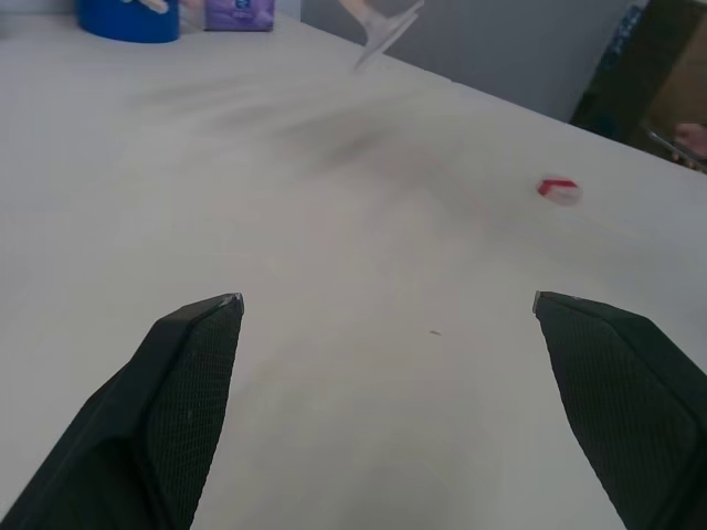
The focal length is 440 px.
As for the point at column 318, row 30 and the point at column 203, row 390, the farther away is the point at column 318, row 30.
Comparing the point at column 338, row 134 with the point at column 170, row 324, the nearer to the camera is the point at column 170, row 324.
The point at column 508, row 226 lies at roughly 34.0 cm from the camera.
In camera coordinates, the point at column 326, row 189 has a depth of 33.1 cm.
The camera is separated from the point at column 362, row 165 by 37.3 cm.
